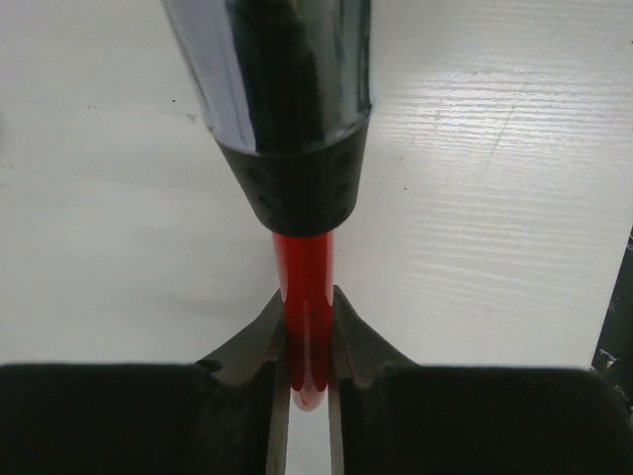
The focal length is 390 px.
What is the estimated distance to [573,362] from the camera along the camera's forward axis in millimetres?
238

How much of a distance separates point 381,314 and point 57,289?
0.807 ft

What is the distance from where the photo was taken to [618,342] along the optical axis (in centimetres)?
24.3

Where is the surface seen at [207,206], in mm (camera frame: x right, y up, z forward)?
(-74, 24, 255)

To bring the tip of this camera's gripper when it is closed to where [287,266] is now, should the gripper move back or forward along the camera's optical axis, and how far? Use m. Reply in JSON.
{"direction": "back", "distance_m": 0.061}

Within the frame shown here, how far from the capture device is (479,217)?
0.226m

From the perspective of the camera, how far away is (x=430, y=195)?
0.228 m

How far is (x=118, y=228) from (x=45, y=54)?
4.78 inches

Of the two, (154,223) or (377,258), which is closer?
(377,258)

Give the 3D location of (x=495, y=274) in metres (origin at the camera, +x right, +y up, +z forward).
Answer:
(0.107, -0.019, 0.232)

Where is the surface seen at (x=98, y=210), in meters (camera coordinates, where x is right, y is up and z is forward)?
(-0.156, 0.023, 0.271)

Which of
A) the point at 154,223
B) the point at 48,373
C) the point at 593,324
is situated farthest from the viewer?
the point at 154,223

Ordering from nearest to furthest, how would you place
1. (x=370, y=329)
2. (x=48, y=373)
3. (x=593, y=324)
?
(x=48, y=373) → (x=370, y=329) → (x=593, y=324)

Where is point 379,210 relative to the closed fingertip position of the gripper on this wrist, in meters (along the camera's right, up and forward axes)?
(0.041, 0.038, 0.086)

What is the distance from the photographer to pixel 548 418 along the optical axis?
32 mm

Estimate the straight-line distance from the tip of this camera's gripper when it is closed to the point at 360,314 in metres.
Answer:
0.112

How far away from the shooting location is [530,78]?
205 millimetres

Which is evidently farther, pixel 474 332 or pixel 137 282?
pixel 137 282

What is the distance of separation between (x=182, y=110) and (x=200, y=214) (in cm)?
6.7

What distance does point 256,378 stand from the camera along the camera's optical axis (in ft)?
0.209

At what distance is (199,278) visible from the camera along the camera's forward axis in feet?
0.881

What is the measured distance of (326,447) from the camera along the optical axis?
28.3 centimetres

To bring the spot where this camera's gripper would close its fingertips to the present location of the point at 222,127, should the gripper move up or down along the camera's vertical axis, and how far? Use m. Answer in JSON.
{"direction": "up", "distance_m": 0.038}

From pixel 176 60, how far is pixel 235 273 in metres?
0.140

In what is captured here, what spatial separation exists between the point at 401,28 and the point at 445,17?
2.4cm

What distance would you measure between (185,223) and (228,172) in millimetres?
48
